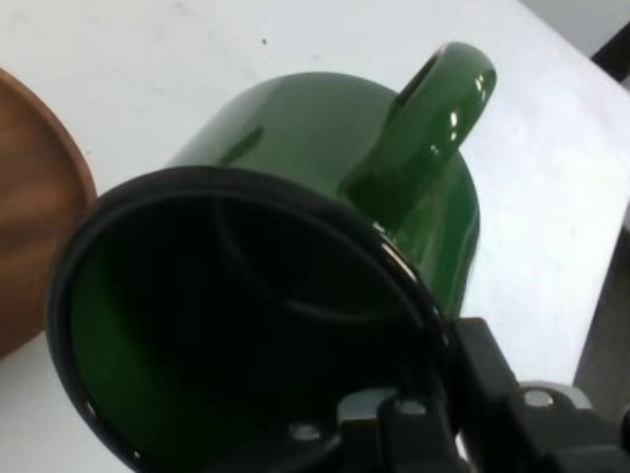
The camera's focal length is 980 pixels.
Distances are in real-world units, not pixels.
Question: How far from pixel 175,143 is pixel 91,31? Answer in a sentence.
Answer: It comes to 7 centimetres.

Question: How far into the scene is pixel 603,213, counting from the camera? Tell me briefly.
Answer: Roughly 60 centimetres.

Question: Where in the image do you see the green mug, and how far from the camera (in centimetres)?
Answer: 297,281, 26 centimetres

